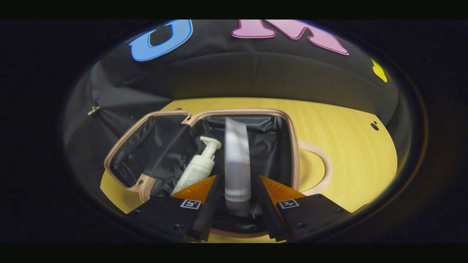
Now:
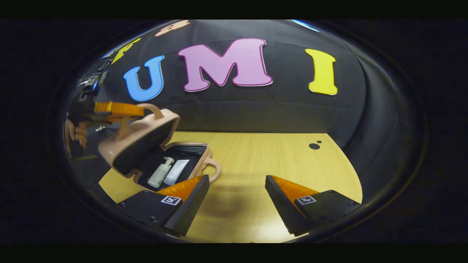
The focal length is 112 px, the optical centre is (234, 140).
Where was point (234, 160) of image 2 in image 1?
[318, 141]
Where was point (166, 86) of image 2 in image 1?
[196, 33]
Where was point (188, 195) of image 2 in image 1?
on the gripper
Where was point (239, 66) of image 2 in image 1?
out of view
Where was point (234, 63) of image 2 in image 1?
out of view
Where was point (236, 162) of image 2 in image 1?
[319, 143]
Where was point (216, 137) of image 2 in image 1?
[273, 104]
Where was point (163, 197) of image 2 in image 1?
on the gripper
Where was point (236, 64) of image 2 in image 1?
out of view
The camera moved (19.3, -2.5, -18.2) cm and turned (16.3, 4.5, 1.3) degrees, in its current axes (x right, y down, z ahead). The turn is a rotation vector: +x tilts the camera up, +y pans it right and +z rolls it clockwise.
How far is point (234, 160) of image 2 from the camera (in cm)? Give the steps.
Same point in image 1: (318, 141)
Lens distortion: too large to triangulate
Depth by eye ~ 40.5 cm
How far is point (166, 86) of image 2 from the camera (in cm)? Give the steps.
Same point in image 1: (196, 33)
Lens distortion: too large to triangulate
Depth by eye ~ 38.0 cm
